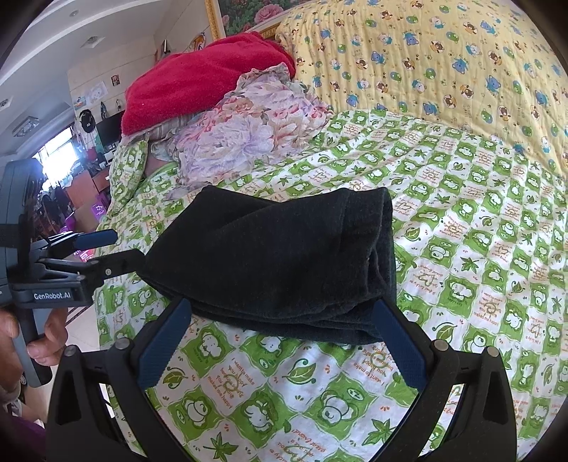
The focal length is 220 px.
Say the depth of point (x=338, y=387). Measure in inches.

approx. 5.2 in

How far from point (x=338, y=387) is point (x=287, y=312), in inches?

approx. 2.9 in

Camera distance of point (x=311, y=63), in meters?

approx. 0.464 m

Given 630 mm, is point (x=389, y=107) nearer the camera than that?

yes

